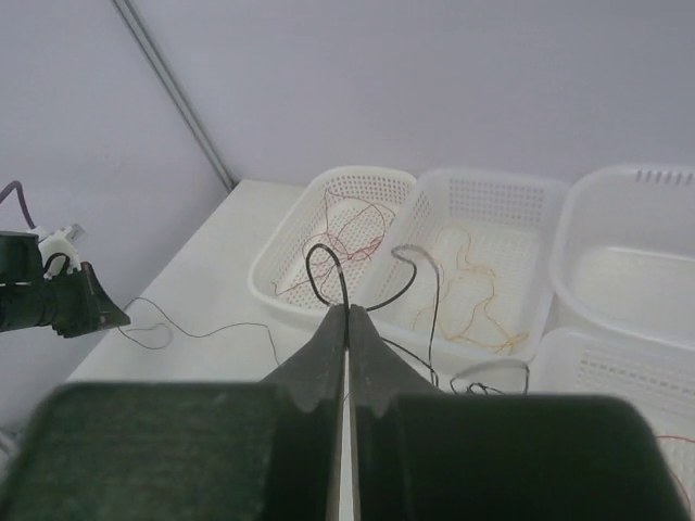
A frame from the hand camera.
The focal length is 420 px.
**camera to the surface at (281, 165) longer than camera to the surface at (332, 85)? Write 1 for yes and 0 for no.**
1

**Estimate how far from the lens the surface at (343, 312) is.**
Depth: 0.134 m.

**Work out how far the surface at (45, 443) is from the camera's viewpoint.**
About 0.031 m from the camera.

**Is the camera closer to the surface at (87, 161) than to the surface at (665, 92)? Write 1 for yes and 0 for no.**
0

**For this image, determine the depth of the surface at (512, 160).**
It's roughly 0.705 m from the lens.

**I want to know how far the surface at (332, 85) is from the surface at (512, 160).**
About 0.340 m apart.

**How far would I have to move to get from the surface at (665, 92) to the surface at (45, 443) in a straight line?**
About 0.691 m, straight-line.

